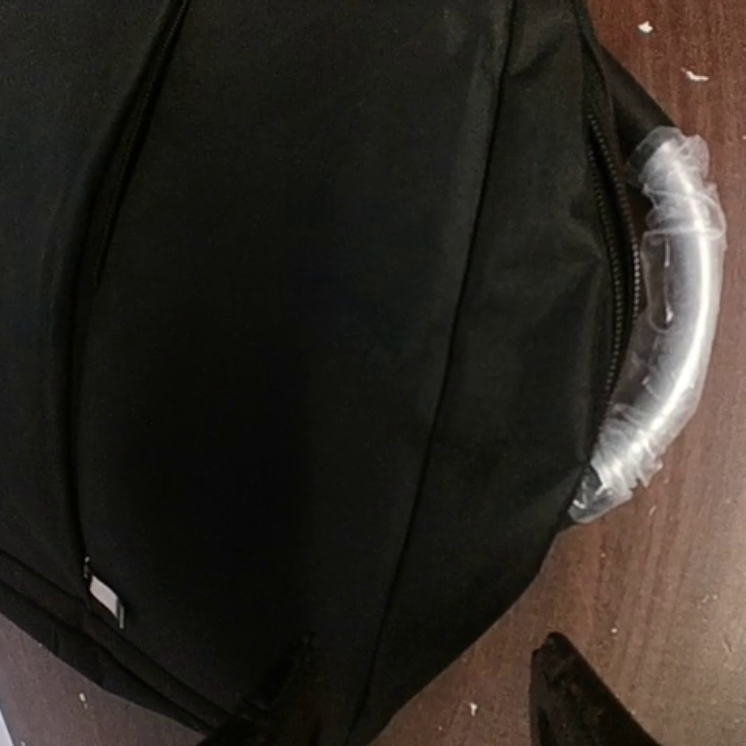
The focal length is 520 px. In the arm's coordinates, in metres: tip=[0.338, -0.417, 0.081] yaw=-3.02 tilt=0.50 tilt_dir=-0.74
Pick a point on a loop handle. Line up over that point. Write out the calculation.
Loop handle: pixel (678, 333)
Spot straight below the gripper: (461, 612)
Gap right in the picture ≈ 0.048 m
Gap up in the picture ≈ 0.066 m
Picture right, in the arm's axes = (cos(yaw), sin(yaw)) = (cos(-3.02), sin(-3.02)) = (-0.993, -0.121)
Picture up, in the arm's axes = (-sin(yaw), cos(yaw)) = (0.121, -0.993)
Move = gap right * picture right + gap up * picture up = 0.048 * (-0.993, -0.121) + 0.066 * (0.121, -0.993) = (-0.040, -0.071) m
Target = tip + move = (0.338, -0.417) + (-0.040, -0.071) = (0.298, -0.488) m
Distance to move = sqrt((-0.040)^2 + (-0.071)^2) = 0.081 m
Lined up already (within 0.02 m)? 0.081 >= 0.02, so no
